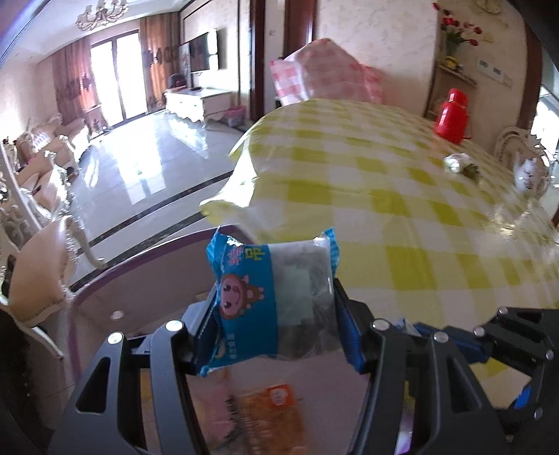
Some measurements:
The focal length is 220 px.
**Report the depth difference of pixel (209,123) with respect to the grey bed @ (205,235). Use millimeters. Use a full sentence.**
I can't answer that: there isn't a grey bed in the photo.

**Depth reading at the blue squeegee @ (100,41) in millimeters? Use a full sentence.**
I'd need a view that shows the blue squeegee, and this one doesn't.

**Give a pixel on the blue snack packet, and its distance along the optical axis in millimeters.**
(273,298), 89 mm

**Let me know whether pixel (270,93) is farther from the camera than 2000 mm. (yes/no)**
yes

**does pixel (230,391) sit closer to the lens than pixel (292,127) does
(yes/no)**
yes

